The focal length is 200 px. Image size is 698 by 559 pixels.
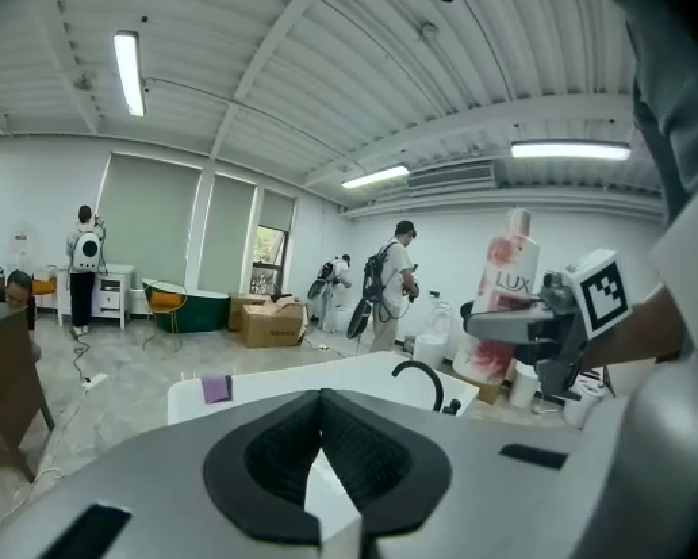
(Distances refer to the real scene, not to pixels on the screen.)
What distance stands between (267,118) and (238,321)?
9.006 ft

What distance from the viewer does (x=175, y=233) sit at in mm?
2445

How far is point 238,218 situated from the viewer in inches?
123.61

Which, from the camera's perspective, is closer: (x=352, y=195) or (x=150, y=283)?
(x=150, y=283)

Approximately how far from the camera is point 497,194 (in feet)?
7.738

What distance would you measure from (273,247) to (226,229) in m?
0.985

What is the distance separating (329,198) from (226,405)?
13.118ft

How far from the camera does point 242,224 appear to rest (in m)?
3.206

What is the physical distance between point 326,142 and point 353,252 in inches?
101.20

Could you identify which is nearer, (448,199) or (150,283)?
(150,283)

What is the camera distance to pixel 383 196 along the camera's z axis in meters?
3.782

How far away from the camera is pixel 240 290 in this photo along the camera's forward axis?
332.7 cm

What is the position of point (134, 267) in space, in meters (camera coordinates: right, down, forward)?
(-3.116, -0.258, 2.041)

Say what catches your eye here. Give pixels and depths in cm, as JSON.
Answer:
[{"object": "held bottle", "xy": [505, 294], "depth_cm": 20.5}, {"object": "tub", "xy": [194, 311], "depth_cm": 220.1}]

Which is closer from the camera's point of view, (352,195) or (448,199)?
(448,199)

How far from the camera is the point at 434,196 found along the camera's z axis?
298.6 cm

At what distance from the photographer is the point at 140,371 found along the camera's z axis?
1098mm

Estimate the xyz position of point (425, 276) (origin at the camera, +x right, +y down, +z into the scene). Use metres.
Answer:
(1.326, -0.057, 3.488)
